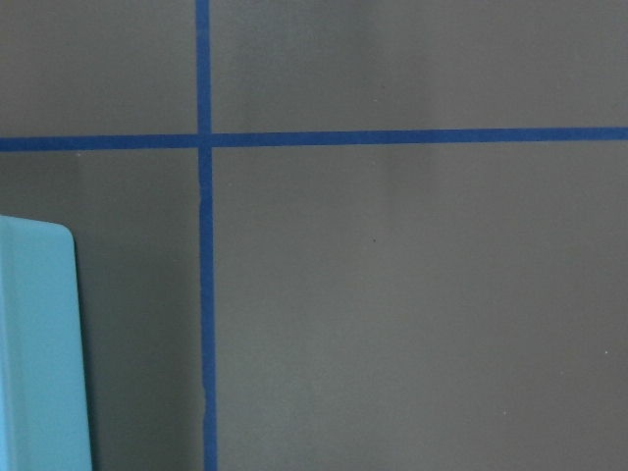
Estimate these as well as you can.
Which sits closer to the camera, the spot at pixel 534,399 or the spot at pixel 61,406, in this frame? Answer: spot at pixel 61,406
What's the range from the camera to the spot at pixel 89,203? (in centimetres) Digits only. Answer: 32.0
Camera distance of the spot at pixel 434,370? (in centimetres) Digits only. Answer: 34.1
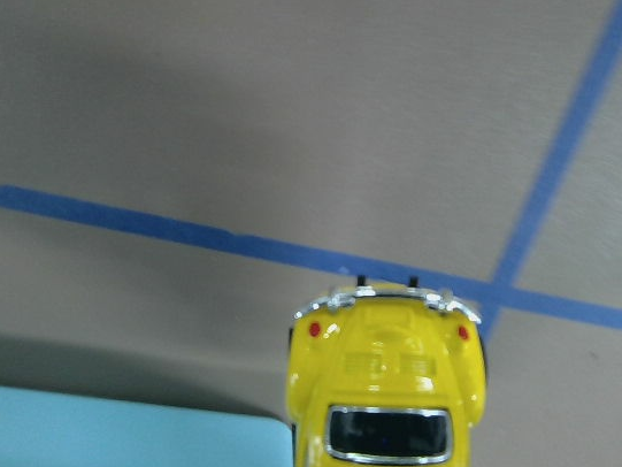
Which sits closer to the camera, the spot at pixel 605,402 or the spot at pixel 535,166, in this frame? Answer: spot at pixel 535,166
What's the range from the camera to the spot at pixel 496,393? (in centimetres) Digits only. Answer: 25.2
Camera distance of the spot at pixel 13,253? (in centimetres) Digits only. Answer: 22.1
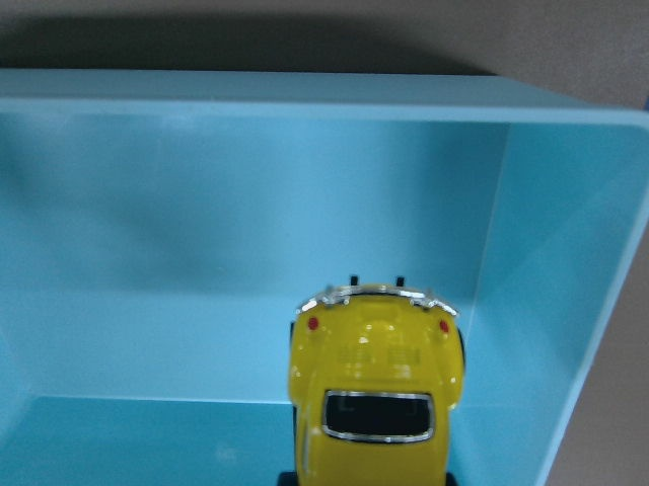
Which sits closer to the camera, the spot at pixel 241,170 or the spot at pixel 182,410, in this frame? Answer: spot at pixel 241,170
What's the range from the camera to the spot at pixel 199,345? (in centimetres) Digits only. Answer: 28.6
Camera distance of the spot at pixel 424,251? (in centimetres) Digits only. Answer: 24.5
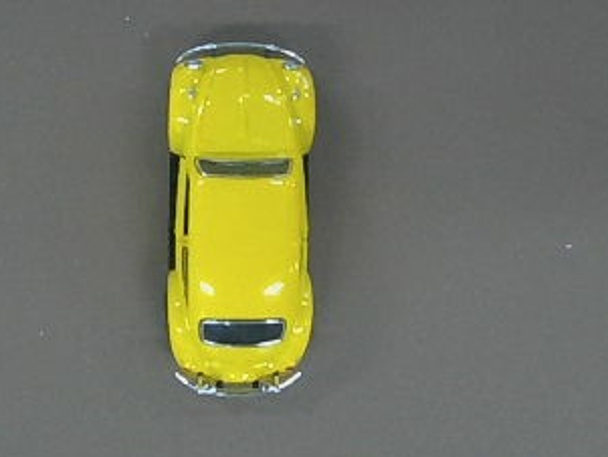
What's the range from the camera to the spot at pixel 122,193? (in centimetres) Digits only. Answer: 31.1
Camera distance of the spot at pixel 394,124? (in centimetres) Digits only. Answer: 32.3
